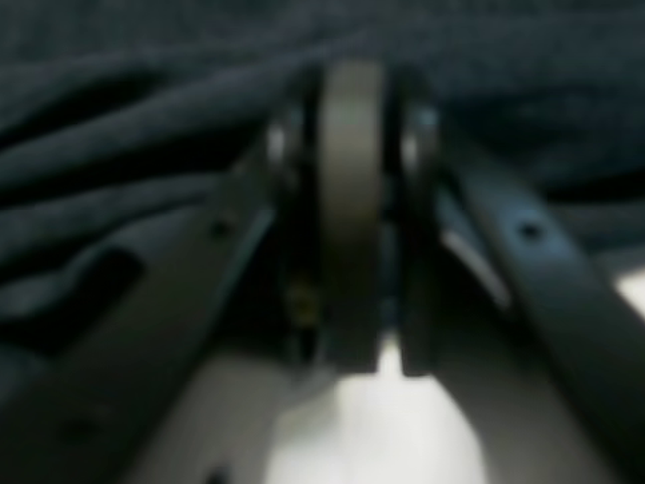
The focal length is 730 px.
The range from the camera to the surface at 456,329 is 9.0 cm.
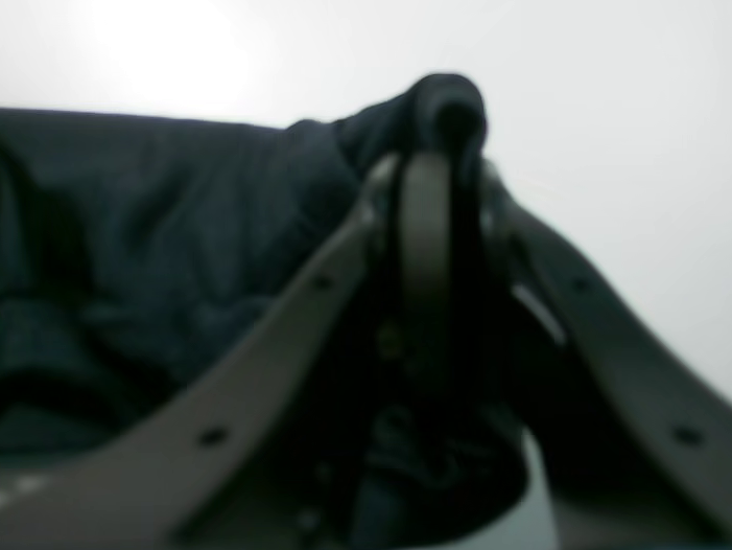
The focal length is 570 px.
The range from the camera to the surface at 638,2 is 20.0 cm.
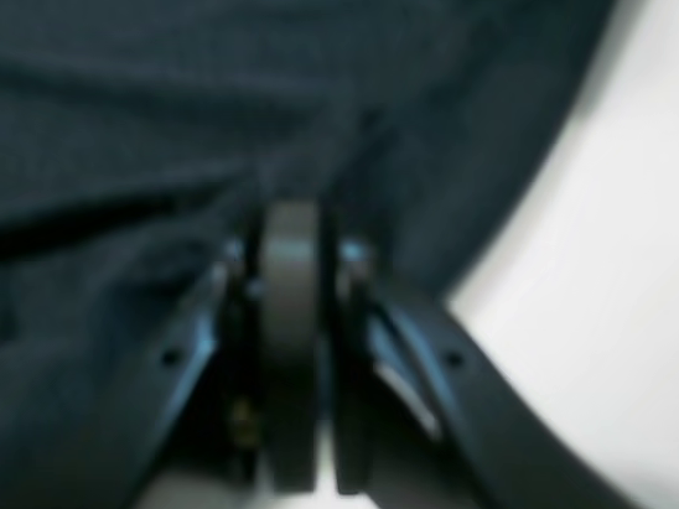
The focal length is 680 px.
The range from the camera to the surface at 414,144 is 20.1 cm.
